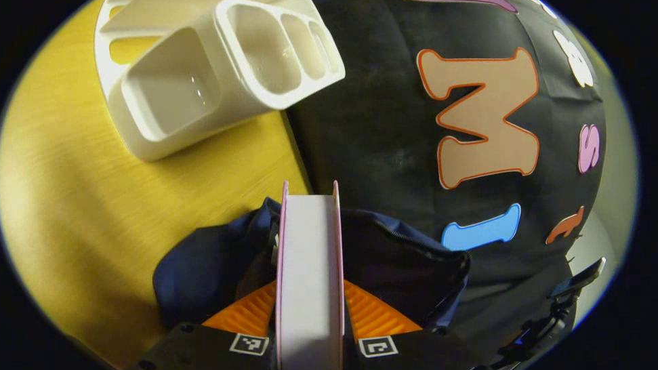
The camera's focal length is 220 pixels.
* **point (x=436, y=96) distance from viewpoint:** 14in
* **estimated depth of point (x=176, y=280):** 5in
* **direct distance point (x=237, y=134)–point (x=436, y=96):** 14in
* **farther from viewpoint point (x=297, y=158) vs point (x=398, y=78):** point (x=297, y=158)
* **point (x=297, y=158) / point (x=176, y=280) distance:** 16in
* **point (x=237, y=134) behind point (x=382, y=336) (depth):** 9in
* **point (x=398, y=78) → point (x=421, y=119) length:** 4in
